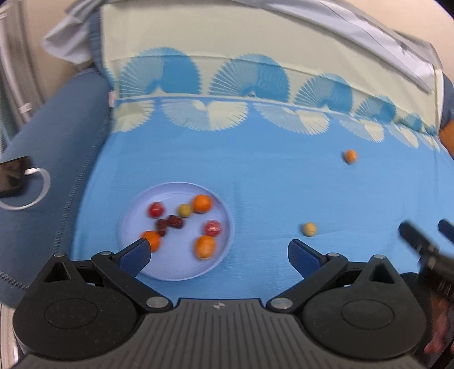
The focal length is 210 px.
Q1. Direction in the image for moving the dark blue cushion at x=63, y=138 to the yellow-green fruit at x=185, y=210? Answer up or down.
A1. down

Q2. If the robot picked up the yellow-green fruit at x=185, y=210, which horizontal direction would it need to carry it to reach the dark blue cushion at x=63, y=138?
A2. left

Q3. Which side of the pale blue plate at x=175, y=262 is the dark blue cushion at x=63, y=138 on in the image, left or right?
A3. left

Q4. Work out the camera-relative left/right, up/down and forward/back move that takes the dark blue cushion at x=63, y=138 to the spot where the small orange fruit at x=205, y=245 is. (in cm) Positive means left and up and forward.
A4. (-30.4, -19.5, -1.4)

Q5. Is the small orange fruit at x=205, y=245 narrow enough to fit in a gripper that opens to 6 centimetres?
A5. Yes

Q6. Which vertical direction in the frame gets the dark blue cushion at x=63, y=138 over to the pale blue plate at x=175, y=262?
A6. down

